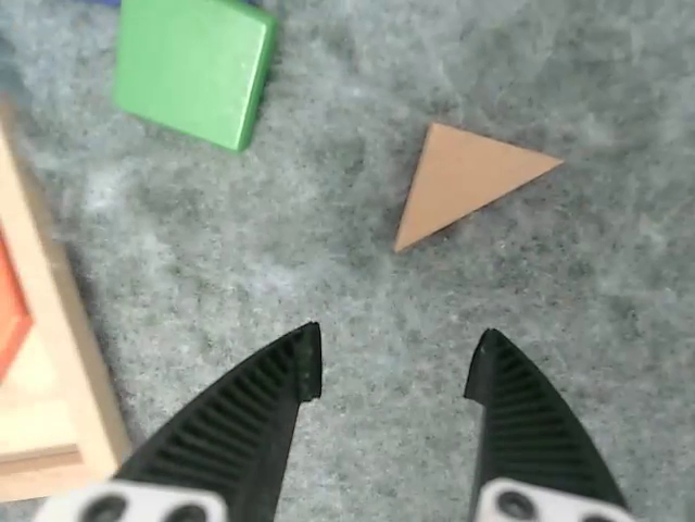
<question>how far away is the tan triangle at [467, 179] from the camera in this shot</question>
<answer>The tan triangle at [467, 179] is at a depth of 12.6 centimetres.</answer>
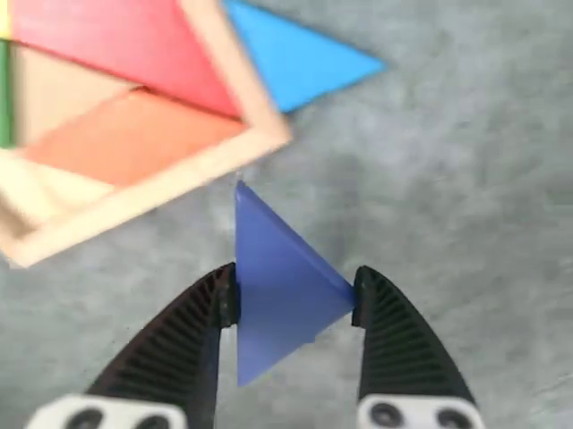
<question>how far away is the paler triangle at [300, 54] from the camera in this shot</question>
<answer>The paler triangle at [300, 54] is at a depth of 11.9 centimetres.</answer>
